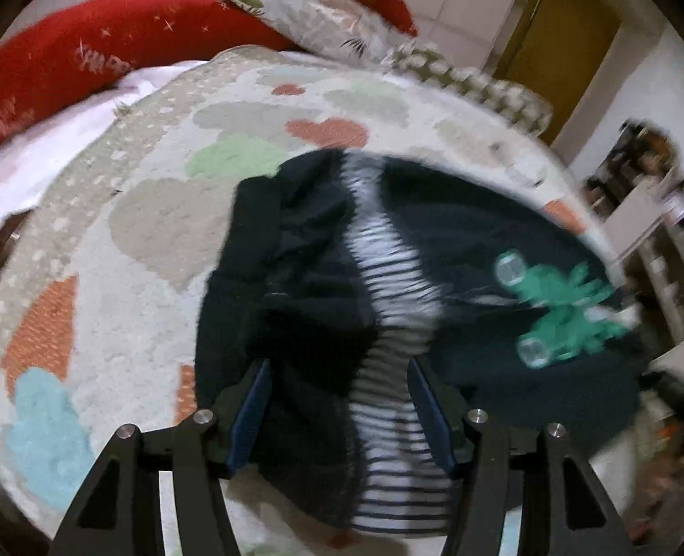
the spot at <387, 81> depth value	453 mm
distance between the spot at <396, 426> and the spot at <256, 189>	159 mm
which nearer the spot at <555, 182> vs the spot at <256, 189>	the spot at <256, 189>
camera depth of the spot at <303, 202>	172 mm
the spot at <409, 231> z-depth	196 mm
the spot at <396, 426> distance from viewpoint	121 mm
